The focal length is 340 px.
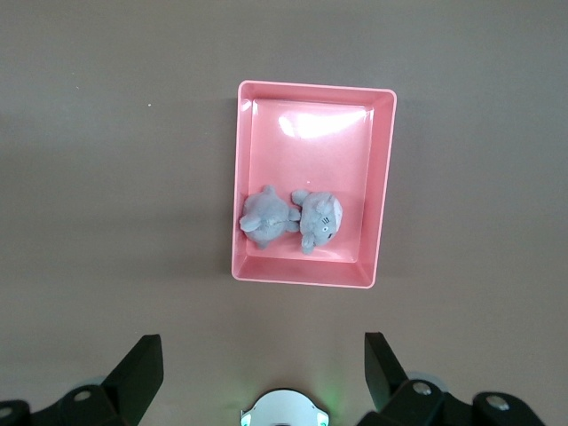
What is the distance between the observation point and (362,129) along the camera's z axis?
24.48 inches

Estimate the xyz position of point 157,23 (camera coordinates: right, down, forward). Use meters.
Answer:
(-0.224, -0.333, 0.594)

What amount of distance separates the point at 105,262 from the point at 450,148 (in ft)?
2.30

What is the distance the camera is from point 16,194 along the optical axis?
661 mm

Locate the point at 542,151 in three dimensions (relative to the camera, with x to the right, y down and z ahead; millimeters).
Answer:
(469, -115, 621)

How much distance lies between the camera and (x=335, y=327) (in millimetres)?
702

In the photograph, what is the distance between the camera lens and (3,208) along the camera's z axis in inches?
26.26

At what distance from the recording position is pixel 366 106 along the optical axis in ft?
2.01

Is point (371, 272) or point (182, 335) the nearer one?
point (371, 272)

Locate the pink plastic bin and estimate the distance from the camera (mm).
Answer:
(383, 185), 545 mm

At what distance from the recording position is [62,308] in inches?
27.88

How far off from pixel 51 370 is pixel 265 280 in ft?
1.81

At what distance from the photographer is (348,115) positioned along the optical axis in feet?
2.03

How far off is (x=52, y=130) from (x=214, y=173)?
312mm

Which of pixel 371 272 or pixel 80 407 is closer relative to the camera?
pixel 80 407

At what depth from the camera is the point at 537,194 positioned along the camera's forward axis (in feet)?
2.09

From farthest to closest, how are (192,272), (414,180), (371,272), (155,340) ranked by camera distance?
(192,272), (414,180), (371,272), (155,340)

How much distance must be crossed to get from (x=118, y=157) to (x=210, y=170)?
0.18 meters
